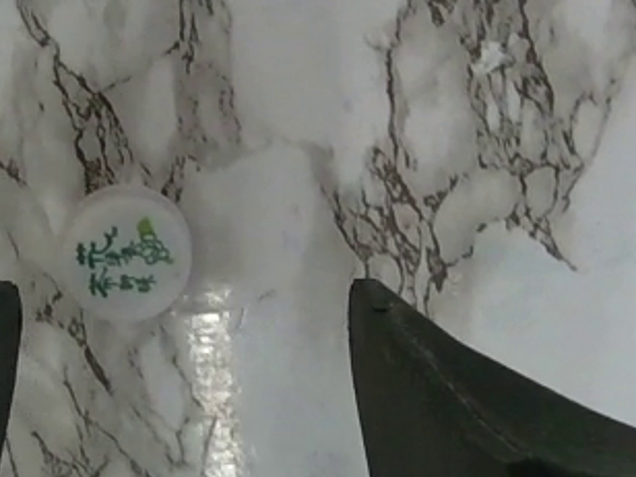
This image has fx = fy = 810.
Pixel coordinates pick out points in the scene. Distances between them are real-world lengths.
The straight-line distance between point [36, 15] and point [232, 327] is 86 millimetres.
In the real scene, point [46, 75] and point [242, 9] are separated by 46 millimetres, point to point.
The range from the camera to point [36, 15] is 168 millimetres.
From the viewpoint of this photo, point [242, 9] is 177 millimetres away.
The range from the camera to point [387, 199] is 197 millimetres.
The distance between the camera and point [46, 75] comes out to 172 millimetres.
